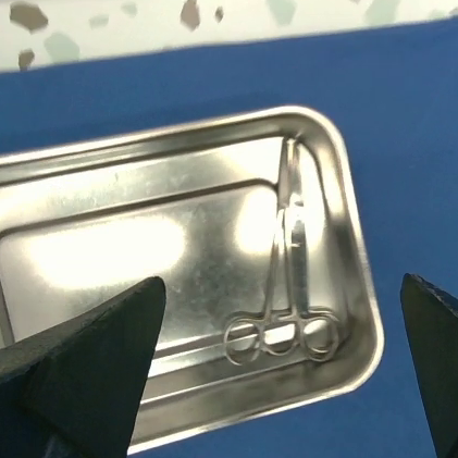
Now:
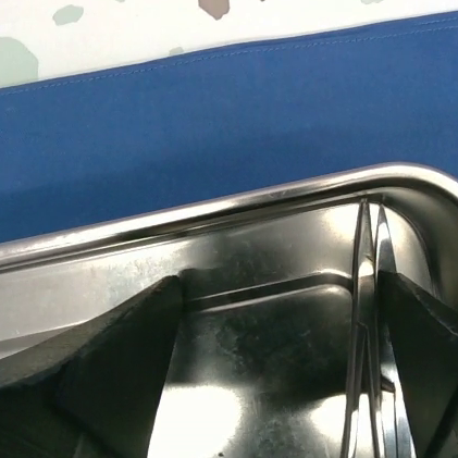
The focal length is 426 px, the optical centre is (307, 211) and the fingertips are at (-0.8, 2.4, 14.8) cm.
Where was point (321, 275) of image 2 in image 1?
[255, 179]
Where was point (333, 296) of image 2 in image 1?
[263, 192]
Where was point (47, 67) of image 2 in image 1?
[85, 53]
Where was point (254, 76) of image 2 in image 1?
[214, 63]
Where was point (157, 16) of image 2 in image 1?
[155, 25]
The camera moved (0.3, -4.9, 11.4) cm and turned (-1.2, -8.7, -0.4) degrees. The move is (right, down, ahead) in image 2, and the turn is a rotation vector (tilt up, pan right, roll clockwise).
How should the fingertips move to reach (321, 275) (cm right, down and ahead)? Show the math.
In image 1: (255, 179)
Lens distortion: small
Without the rotation = (255, 179) rotated by (1.2, 8.7, 0.4) degrees = (320, 170)
Disparity in y = 170 − 275 = -105 px
Pixels from centre = 170 − 211 = -41 px
Depth = (focal length × move down − pixels from centre × move ahead) / disparity = (426 × (-4.9) − (-41) × 11.4) / (-105) = (-2087.4 − (-467.4)) / (-105) = -1620 / (-105) = 15.4 cm
Right of the camera = (x − centre x) × depth / focal length = (321 − 307) × 15.4 / 426 = 0.5 cm
Down from the camera = (y − centre y) × depth / focal length = (275 − 211) × 15.4 / 426 = 2.3 cm
Offset = (right, down, depth) − fingertips = (0.5, 2.3, 15.4) − (-0.8, 2.4, 14.8) = (1.3, -0.1, 0.6) cm
Between the fingers? yes
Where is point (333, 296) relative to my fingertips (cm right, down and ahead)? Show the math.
In image 1: (263, 192)
Lens distortion: small
Without the rotation = (263, 192) rotated by (1.2, 8.7, 0.4) degrees = (328, 183)
Disparity in y = 183 − 296 = -113 px
Pixels from centre = 183 − 211 = -28 px
Depth = (focal length × move down − pixels from centre × move ahead) / disparity = (426 × (-4.9) − (-28) × 11.4) / (-113) = (-2087.4 − (-319.2)) / (-113) = -1768.2 / (-113) = 15.6 cm
Right of the camera = (x − centre x) × depth / focal length = (333 − 307) × 15.6 / 426 = 1.0 cm
Down from the camera = (y − centre y) × depth / focal length = (296 − 211) × 15.6 / 426 = 3.1 cm
Offset = (right, down, depth) − fingertips = (1.0, 3.1, 15.6) − (-0.8, 2.4, 14.8) = (1.8, 0.7, 0.8) cm
Between the fingers? maybe
